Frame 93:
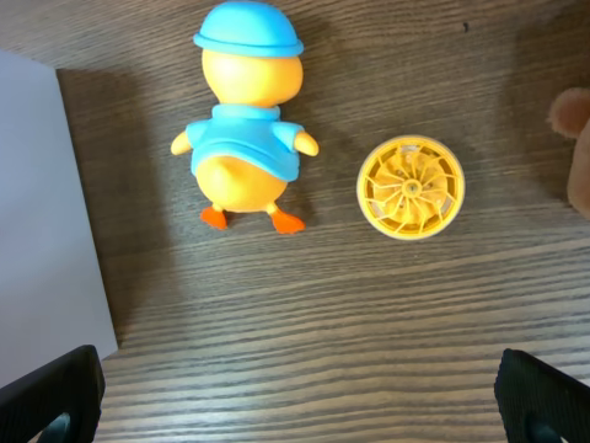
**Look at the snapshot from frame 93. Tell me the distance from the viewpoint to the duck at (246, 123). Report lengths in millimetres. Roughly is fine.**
199 mm

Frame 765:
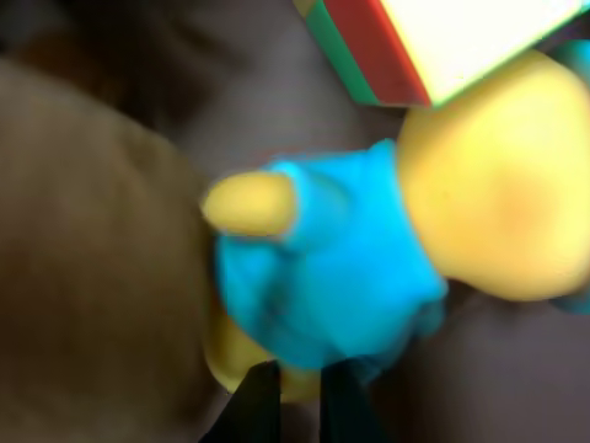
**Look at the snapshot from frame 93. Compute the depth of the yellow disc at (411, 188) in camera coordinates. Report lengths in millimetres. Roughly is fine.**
193 mm

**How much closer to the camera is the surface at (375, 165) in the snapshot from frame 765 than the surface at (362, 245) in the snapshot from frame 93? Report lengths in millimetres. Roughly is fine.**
146 mm

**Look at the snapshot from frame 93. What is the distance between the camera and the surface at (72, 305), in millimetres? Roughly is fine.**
239 mm

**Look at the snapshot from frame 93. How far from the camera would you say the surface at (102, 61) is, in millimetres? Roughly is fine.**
254 mm

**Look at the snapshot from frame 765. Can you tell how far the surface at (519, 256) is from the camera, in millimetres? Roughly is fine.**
74 mm

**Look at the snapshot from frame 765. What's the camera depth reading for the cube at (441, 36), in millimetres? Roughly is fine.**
56 mm

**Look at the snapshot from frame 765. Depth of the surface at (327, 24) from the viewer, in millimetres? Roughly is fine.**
81 mm

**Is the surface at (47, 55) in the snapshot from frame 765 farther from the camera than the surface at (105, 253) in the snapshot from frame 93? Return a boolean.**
False

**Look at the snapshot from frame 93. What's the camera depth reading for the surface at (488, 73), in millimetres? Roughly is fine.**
205 mm

